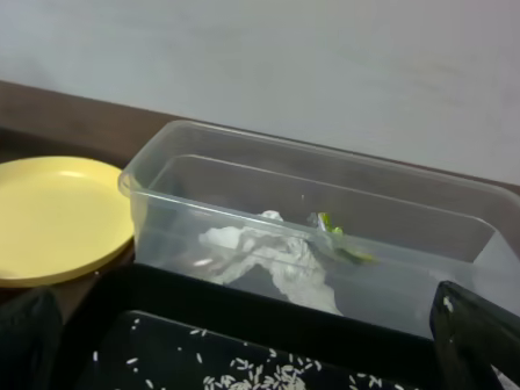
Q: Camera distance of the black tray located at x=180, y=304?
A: Roughly 27.5 centimetres.
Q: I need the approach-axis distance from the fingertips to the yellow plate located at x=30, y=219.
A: About 23.2 centimetres along the axis.
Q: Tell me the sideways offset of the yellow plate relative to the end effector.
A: It comes to 19.7 centimetres to the left.
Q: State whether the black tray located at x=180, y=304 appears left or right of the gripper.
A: I'm going with left.
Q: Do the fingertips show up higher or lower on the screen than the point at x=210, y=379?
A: In the image, the fingertips appear higher than the point at x=210, y=379.
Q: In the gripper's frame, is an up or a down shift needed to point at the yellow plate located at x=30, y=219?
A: It's down in the gripper's frame.
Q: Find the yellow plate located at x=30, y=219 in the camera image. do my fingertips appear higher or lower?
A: In the camera image, the fingertips appear lower than the yellow plate located at x=30, y=219.
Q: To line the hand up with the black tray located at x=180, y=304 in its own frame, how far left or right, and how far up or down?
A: Go 4.3 centimetres to the left and 12.6 centimetres down.
